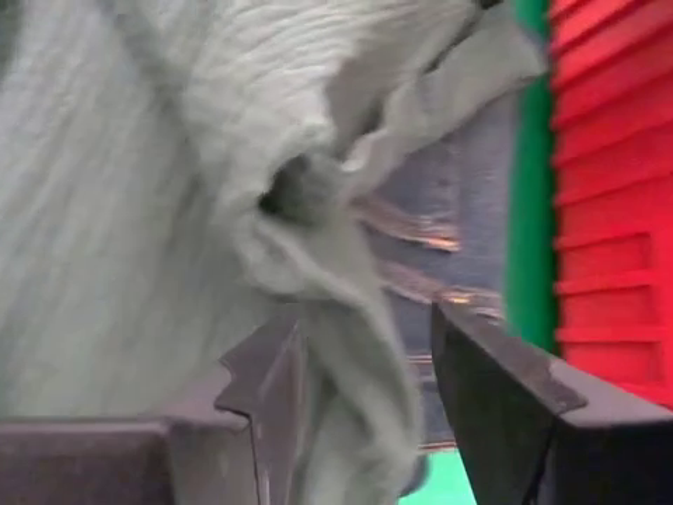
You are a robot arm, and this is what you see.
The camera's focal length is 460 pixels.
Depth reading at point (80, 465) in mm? 34 millimetres
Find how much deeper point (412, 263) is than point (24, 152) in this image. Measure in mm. 58 millimetres
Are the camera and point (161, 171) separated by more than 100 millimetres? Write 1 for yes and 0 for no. 1
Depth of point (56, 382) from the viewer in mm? 140 millimetres
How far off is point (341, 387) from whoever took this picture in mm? 165 millimetres
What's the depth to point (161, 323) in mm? 156 millimetres
